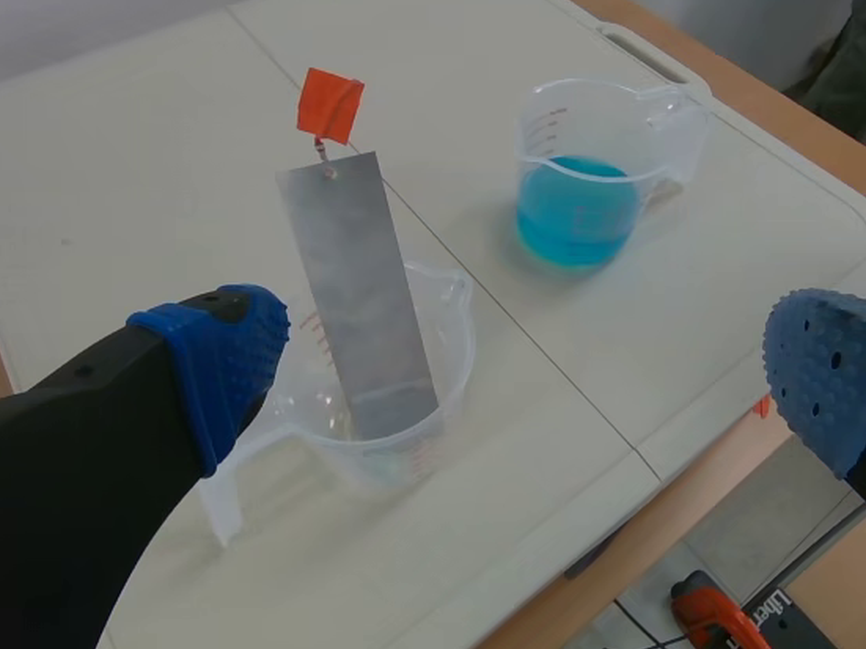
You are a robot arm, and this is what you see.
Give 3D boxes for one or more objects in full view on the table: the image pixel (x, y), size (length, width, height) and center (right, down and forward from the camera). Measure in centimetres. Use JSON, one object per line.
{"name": "clear plastic measuring cup", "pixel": [593, 156], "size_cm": [12.3, 8.9, 8.4], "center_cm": [11.3, -9.0, 37.1]}

